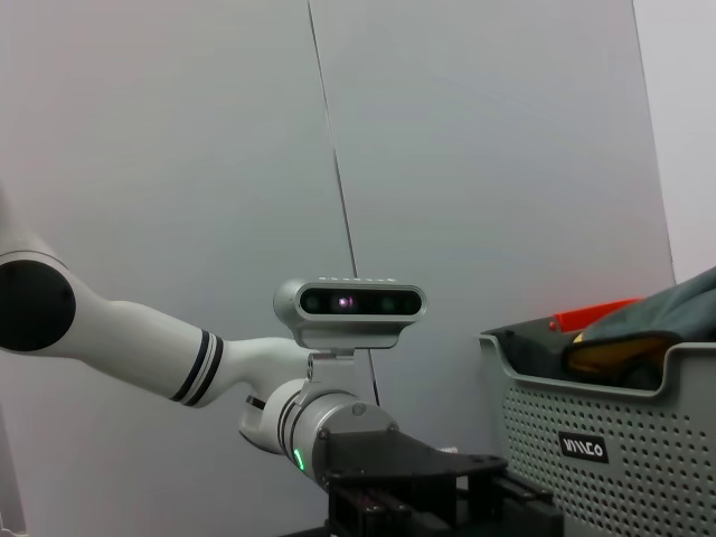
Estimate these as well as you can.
Prompt: what is distance of the point at (605,363) to the camera
Response: 0.540 meters

Prompt: Tell me how far into the scene the point at (359,30) sits, measured from the camera.
Response: 0.774 meters

Prompt: Distance of the point at (24,64) from the lens?
Response: 0.719 meters

Prompt: Based on this photo, what's the distance between the point at (135,172) and the point at (24,64)?
Response: 0.159 meters

Prompt: How far from the camera would you say the point at (135,172) is?
Response: 0.733 meters

